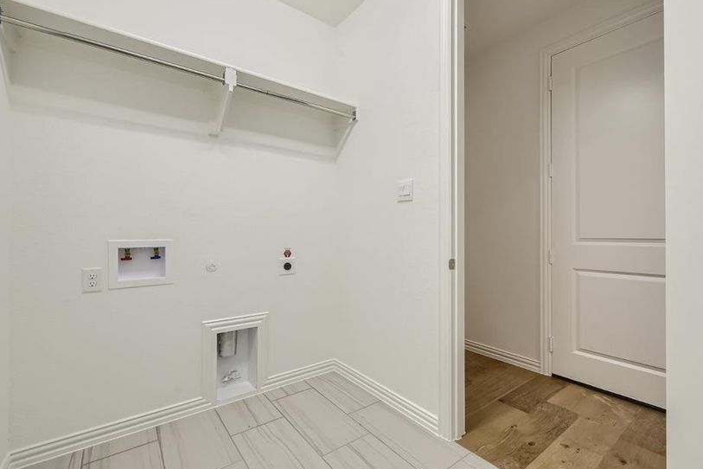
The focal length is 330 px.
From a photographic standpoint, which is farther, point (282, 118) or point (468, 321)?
point (468, 321)

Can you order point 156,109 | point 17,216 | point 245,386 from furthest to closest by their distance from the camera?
point 245,386 → point 156,109 → point 17,216

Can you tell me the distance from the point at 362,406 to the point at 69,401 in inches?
56.4

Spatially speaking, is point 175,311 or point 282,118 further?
point 282,118

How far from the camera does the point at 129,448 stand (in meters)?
1.52

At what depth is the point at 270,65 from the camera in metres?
2.05

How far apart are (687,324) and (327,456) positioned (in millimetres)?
1396

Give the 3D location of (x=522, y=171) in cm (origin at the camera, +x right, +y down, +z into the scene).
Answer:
(131, -48, 251)

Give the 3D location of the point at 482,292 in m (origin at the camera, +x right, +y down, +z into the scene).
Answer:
(1.12, 0.49, 2.80)

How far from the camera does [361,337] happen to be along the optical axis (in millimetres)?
2161

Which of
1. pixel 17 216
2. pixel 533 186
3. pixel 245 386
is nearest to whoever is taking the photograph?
pixel 17 216

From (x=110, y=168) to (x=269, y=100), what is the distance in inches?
37.7

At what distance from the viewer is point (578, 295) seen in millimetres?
2243

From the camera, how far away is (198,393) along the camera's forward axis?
71.7 inches

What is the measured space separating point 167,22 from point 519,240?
8.88 feet

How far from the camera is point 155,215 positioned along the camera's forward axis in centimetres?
168

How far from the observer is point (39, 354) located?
1431 mm

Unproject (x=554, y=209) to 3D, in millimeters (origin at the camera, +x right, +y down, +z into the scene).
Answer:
(1452, -179, 2342)

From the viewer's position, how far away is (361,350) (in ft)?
7.08

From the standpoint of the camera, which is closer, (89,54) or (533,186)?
(89,54)

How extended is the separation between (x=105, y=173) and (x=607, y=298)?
2959mm

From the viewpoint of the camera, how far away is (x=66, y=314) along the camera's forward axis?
58.1 inches

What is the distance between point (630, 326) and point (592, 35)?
6.15 feet
